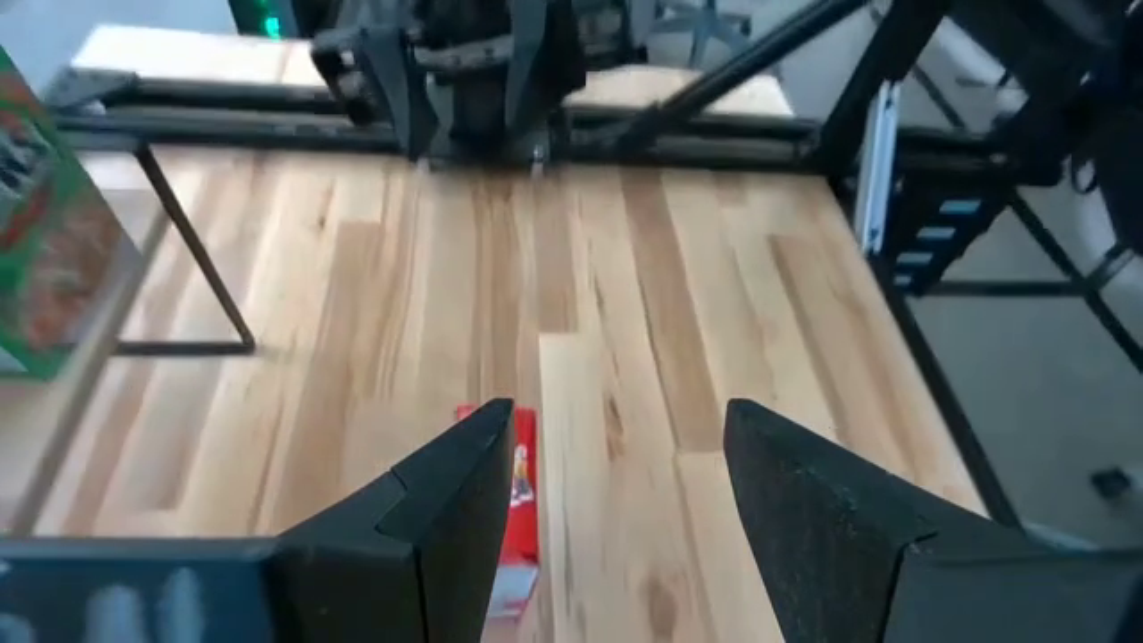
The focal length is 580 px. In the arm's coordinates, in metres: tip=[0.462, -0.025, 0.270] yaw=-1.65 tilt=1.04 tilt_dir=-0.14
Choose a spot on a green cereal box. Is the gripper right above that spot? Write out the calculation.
Green cereal box: pixel (65, 242)
Going straight down, the gripper lands: below the picture
Gap right in the picture: about -0.207 m
Gap up in the picture: about 0.115 m
Picture right, in the arm's axes = (cos(yaw), sin(yaw)) = (cos(-1.65), sin(-1.65)) = (-0.079, -0.997)
Picture up, in the arm's axes = (-sin(yaw), cos(yaw)) = (0.997, -0.079)
Move = gap right * picture right + gap up * picture up = -0.207 * (-0.079, -0.997) + 0.115 * (0.997, -0.079) = (0.131, 0.197) m
New position = tip + move = (0.462, -0.025) + (0.131, 0.197) = (0.593, 0.172) m
Length of the move = sqrt(0.131^2 + 0.197^2) = 0.237 m
Lined up (within 0.02 m)? 0.237 >= 0.02, so no
